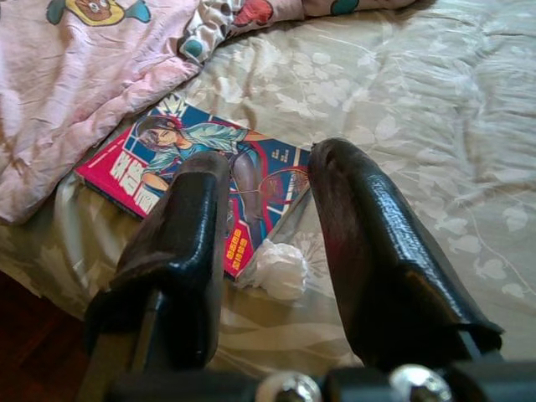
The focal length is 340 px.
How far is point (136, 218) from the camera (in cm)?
32.5
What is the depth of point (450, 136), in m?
0.40
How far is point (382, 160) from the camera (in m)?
0.37
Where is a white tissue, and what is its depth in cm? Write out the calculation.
Location: (281, 264)
Endpoints: (276, 298), (284, 244)
Size in the image = √((284 - 276)² + (298 - 244)²) = 55 px
Real size ≈ 4.7 cm
Depth = focal length × real size / size in the image = 340 × 4.7 / 55 = 29.1 cm
